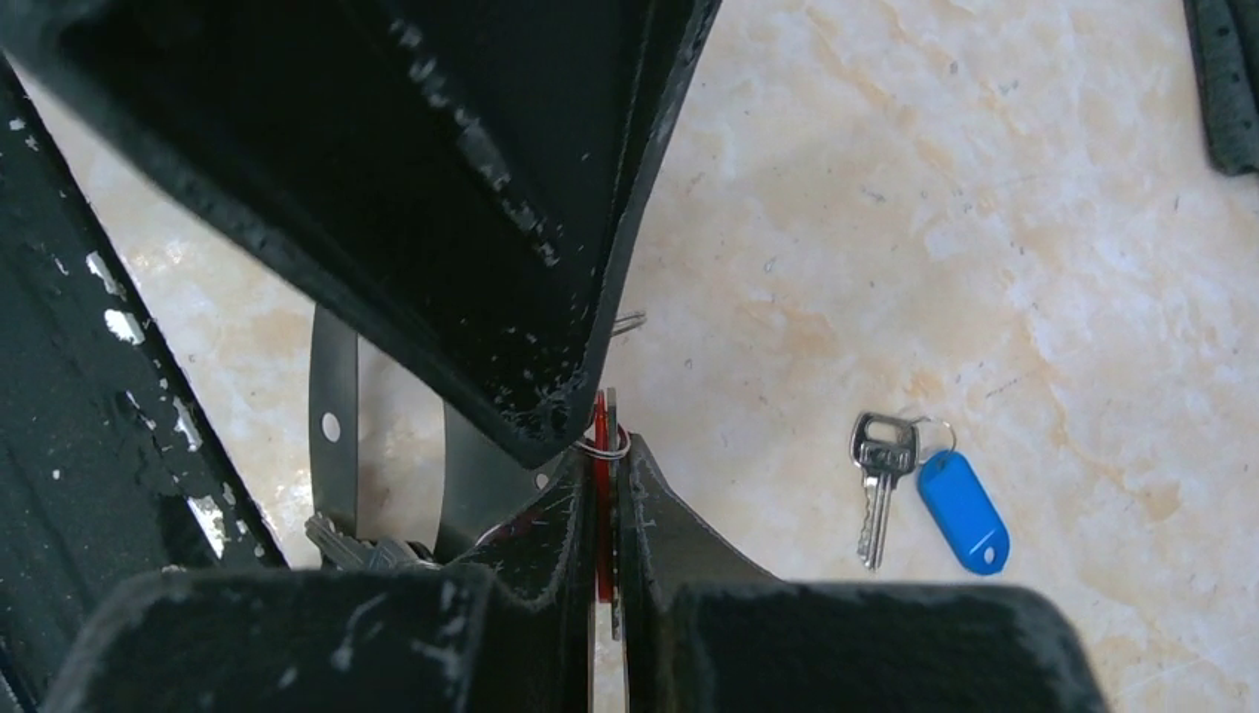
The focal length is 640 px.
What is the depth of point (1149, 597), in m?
0.242
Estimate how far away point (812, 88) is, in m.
0.238
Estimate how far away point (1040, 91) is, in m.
0.261
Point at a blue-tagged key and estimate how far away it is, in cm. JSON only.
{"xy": [950, 489], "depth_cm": 22.3}
